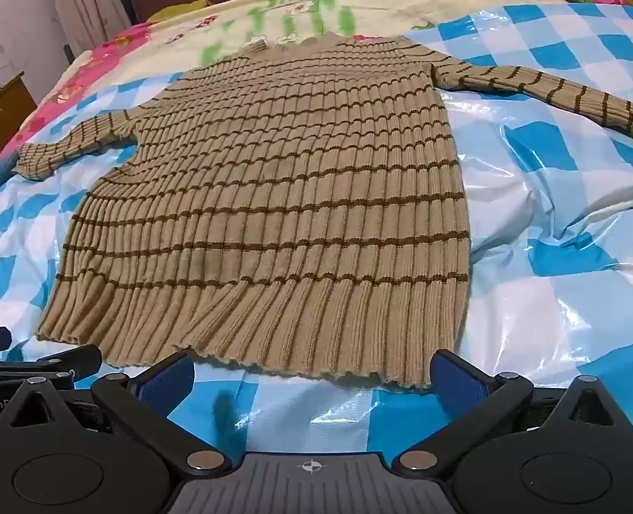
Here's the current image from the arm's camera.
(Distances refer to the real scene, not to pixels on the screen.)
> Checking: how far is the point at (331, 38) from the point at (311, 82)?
0.200 meters
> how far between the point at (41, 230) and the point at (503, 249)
0.425 meters
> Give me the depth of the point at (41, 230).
0.306 meters
